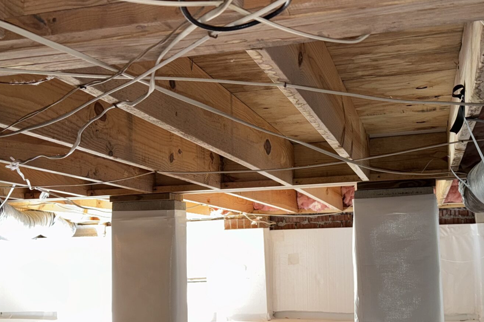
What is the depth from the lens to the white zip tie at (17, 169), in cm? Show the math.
Edges: (5, 164), (32, 188)
Physical span across the view ~ 15.7 cm
Apparent span = sqrt((32 - 5)**2 + (188 - 164)**2) = 36 px
Focal length ~ 590 px
Depth = focal length * physical span / apparent span = 590 * 15.7 / 36 = 257.3 cm
